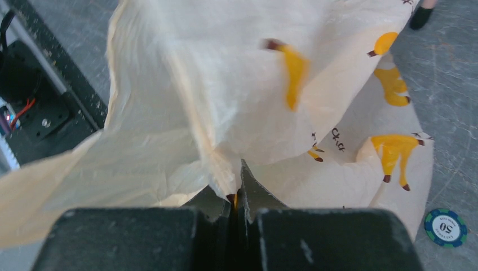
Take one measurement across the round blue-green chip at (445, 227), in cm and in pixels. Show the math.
Real size ≈ 4.0 cm
Opposite edges: (445, 209), (445, 247)
Size in pixels = 247 - 209 = 38 px
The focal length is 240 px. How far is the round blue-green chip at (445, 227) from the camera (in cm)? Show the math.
Distance = focal length × real size / size in pixels = 240 × 4.0 / 38 = 25.3 cm
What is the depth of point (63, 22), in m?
0.429
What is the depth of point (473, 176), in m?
0.276
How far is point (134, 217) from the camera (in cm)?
3.3
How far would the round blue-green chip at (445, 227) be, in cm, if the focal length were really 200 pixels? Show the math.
Distance = focal length × real size / size in pixels = 200 × 4.0 / 38 = 21.1 cm
